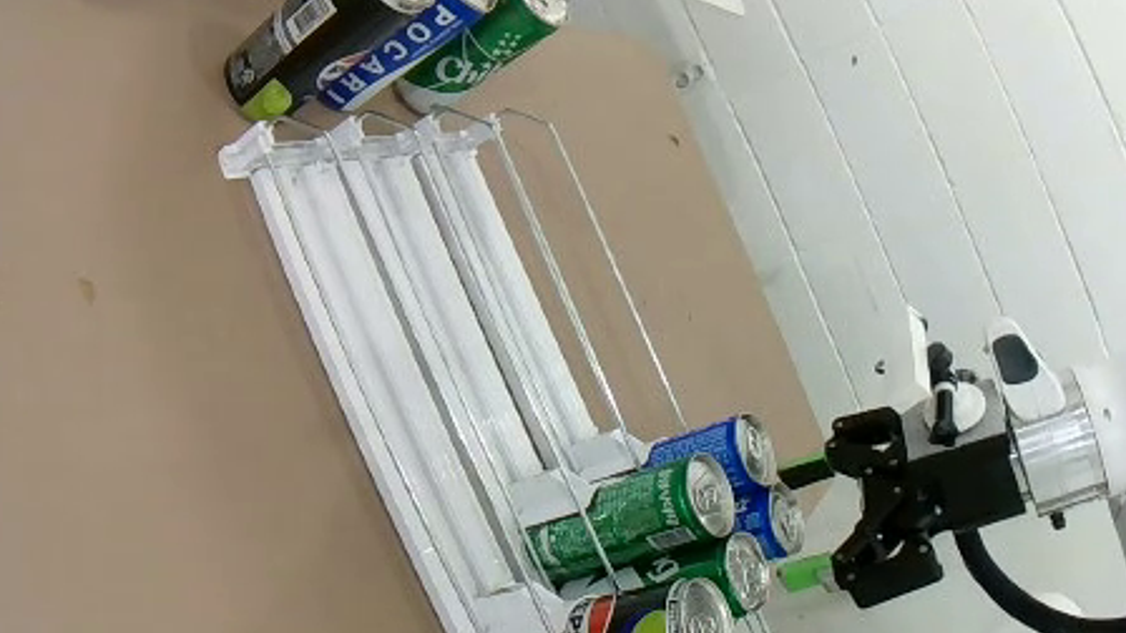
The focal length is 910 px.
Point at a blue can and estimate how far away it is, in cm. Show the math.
Pixel: (762, 513)
Edge pixels: (762, 492), (780, 560)
Apparent size = √((780 - 762)² + (560 - 492)²) = 70 px
Actual size ≈ 4.8 cm
Depth = focal length × actual size / apparent size = 910 × 4.8 / 70 = 62.4 cm
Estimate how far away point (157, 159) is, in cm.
42.8
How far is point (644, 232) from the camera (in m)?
0.878
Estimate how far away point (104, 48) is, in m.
0.410
